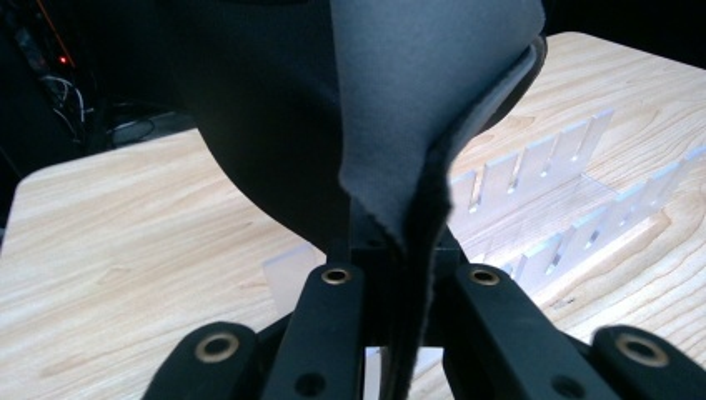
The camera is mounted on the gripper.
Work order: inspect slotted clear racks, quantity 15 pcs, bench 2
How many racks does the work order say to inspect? 15 pcs
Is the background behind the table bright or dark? The background behind the table is very dark.
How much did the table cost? Can't tell from the photo.
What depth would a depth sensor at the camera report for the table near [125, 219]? 29.9 cm.
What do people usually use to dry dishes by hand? A dish towel
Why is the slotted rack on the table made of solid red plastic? It isn't red; the slotted rack is clear or whitish and see-through.
